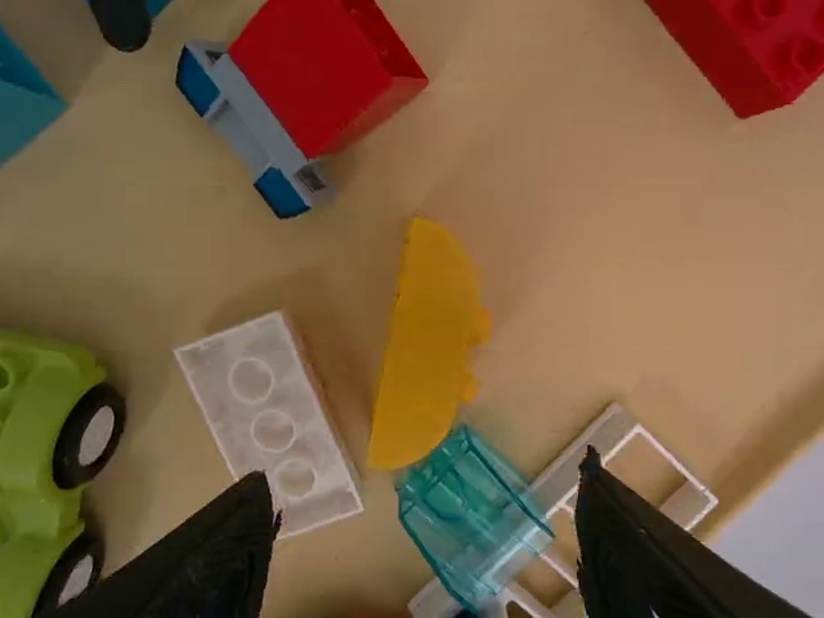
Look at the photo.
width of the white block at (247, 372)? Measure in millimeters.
Roughly 32 millimetres
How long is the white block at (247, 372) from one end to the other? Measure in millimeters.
Roughly 63 millimetres
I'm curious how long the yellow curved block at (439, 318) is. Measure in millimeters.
Roughly 58 millimetres
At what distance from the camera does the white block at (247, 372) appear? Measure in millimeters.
Roughly 141 millimetres
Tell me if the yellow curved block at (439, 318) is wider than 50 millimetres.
No
